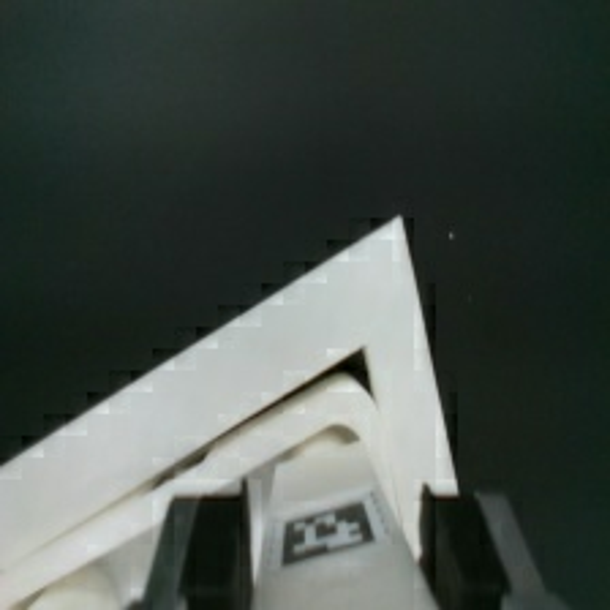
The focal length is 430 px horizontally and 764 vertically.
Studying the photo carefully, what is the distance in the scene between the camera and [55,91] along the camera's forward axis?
7.25 inches

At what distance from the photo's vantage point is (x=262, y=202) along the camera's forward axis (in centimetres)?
18.1

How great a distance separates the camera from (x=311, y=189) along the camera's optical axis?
0.180 metres

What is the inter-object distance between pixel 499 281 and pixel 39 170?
0.195 metres

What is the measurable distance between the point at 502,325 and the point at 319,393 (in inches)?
3.15

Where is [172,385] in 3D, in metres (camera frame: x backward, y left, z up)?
(-0.155, 0.049, -0.017)

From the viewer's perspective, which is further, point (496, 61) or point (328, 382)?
point (496, 61)

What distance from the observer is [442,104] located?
0.178 m

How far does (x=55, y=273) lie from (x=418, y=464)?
0.155 meters

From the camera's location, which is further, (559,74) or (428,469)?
(559,74)

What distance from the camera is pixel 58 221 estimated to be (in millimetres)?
184

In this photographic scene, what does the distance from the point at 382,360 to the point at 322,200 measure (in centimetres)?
4.9

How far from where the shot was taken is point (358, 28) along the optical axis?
180 millimetres

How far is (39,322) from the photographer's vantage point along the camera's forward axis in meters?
0.184

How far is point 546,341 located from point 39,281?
0.697 ft

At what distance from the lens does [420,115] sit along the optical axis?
0.586 feet

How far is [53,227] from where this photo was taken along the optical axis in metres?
0.184

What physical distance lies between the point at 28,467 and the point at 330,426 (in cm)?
11.0

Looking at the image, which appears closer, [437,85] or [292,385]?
[292,385]

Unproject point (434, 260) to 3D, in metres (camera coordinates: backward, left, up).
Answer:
(-0.178, -0.052, 0.009)

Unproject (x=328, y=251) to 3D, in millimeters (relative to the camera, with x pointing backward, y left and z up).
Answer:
(-180, -8, 11)
